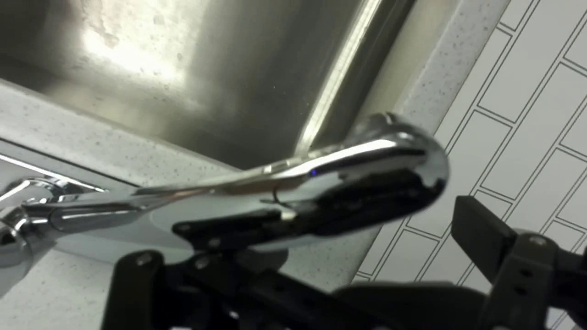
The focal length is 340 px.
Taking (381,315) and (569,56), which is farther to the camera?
(569,56)

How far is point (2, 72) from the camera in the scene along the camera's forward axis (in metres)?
0.302

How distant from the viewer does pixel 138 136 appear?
223mm

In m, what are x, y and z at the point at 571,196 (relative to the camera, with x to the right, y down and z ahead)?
(0.214, 0.024, 0.261)

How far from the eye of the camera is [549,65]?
0.732 ft

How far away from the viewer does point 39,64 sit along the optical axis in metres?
0.324

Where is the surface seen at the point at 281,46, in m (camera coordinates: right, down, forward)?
(-0.015, -0.126, 0.352)

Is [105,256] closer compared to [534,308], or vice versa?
[534,308]

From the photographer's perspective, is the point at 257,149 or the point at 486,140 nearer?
the point at 486,140

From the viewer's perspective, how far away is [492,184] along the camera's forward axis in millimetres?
252

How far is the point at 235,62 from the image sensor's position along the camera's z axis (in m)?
0.354

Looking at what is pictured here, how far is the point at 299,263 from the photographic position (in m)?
0.264

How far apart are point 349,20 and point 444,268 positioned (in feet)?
0.826

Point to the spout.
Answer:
(321, 192)

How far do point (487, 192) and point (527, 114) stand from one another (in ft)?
0.202

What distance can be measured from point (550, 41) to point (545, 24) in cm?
1.2

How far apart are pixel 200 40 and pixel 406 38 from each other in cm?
20.2

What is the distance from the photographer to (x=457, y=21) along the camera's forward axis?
21.2cm
